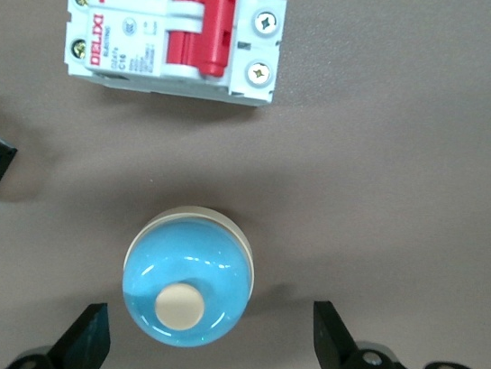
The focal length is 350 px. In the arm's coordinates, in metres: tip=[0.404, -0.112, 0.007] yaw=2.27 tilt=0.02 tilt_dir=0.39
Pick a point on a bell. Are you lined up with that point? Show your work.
Bell: pixel (189, 289)
Going straight down, the gripper lands at: (210, 308)
Error right in the picture ~ -0.007 m
Error up in the picture ~ 0.019 m
Picture right, in the arm's axes = (cos(yaw), sin(yaw)) = (cos(2.27), sin(2.27)) = (-0.644, 0.765)
Picture up, in the arm's axes = (-sin(yaw), cos(yaw)) = (-0.765, -0.644)
Move = error right * picture right + error up * picture up = -0.007 * (-0.644, 0.765) + 0.019 * (-0.765, -0.644) = (-0.010, -0.018) m
Target = tip + move = (0.404, -0.112) + (-0.010, -0.018) = (0.394, -0.130) m
Length of the move = sqrt((-0.010)**2 + (-0.018)**2) = 0.021 m
Lined up (within 0.02 m)? 0.021 >= 0.02, so no
